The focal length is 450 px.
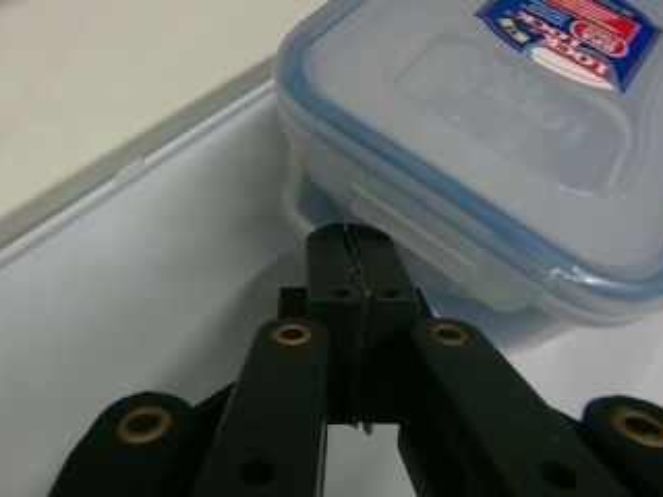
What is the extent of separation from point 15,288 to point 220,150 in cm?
6.9

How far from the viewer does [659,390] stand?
0.401 ft

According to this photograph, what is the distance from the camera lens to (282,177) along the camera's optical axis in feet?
0.452

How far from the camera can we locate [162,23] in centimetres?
14.2

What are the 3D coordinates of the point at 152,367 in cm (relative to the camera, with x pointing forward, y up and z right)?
(10.6, -2.9, -4.3)

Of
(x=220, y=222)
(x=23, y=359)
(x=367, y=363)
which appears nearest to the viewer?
(x=367, y=363)

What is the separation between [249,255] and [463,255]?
0.062m

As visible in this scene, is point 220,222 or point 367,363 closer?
point 367,363

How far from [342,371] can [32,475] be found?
7.3cm

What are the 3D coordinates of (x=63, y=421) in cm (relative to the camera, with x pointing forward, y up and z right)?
(9.7, -3.9, -6.1)

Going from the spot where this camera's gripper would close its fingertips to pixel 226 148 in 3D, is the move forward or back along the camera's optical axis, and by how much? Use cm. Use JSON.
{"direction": "forward", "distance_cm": 2.7}

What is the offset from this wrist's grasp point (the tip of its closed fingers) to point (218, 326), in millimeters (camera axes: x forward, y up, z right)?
(0, -13, -32)

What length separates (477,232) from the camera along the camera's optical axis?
0.267ft

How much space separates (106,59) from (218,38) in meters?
0.035

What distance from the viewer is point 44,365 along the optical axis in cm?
10.2

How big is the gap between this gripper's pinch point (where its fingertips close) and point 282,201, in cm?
3.4

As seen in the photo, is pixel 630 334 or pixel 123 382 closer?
pixel 123 382

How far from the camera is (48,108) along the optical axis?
4.70 inches

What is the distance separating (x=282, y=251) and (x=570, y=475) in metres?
0.092

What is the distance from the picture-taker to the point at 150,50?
0.136 meters

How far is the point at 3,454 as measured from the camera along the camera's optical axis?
0.302 feet

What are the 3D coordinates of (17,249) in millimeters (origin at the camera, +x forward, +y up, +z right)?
(112, 0, -83)

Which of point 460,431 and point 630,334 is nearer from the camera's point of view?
point 460,431

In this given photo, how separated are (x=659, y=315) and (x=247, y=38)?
0.150 meters

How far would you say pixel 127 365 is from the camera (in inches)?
4.13

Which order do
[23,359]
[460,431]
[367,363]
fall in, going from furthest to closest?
[23,359], [367,363], [460,431]

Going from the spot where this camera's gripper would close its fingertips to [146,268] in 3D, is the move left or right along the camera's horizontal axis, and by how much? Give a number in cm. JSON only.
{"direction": "left", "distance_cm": 5.3}
